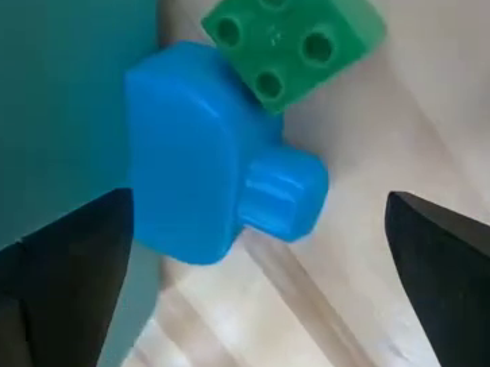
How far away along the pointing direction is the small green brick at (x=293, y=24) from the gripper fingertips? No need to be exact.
0.01 metres
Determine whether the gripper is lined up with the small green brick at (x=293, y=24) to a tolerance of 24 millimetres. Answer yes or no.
No
